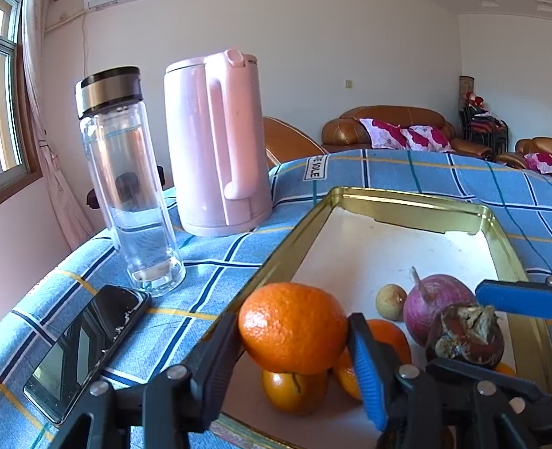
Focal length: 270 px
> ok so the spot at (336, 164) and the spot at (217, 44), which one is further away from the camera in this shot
the spot at (217, 44)
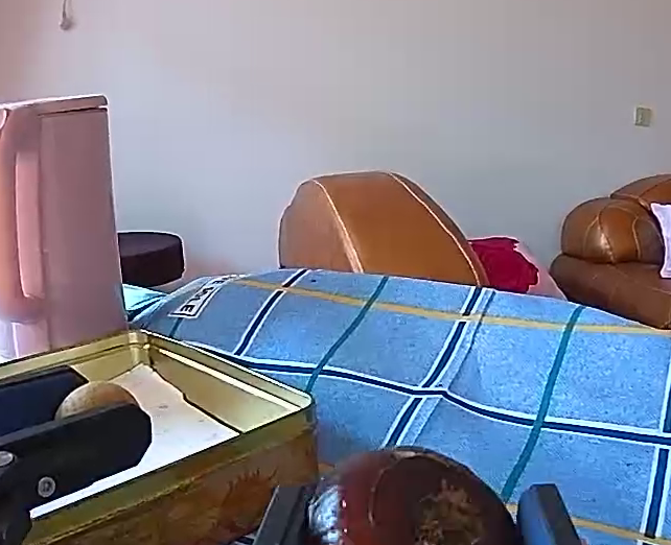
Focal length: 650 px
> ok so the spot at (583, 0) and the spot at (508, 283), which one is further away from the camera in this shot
the spot at (583, 0)
